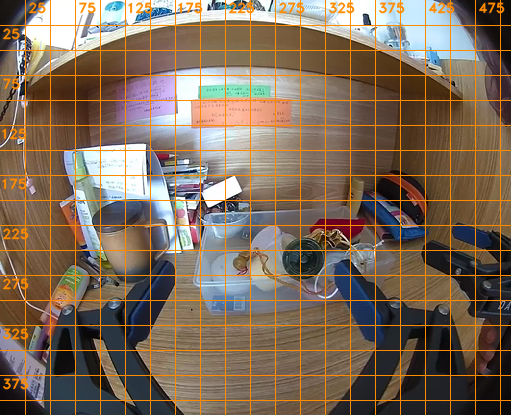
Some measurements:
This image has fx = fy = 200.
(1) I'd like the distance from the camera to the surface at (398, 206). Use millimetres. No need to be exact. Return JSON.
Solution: {"result_mm": 374}
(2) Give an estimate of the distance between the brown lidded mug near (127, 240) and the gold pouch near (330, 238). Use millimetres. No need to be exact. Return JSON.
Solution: {"result_mm": 270}
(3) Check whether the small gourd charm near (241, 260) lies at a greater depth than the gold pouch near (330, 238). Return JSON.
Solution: {"result": true}
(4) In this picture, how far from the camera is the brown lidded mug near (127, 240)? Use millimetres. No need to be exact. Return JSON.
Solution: {"result_mm": 233}
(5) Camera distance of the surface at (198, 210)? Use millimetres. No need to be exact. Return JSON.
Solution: {"result_mm": 364}
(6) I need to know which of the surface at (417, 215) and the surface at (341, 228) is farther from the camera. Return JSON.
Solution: {"result": "surface at (417, 215)"}
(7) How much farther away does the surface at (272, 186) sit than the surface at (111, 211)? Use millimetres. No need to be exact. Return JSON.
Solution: {"result_mm": 202}
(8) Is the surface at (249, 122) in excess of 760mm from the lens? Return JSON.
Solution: {"result": false}
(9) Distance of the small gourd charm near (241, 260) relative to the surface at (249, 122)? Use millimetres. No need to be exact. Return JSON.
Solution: {"result_mm": 271}
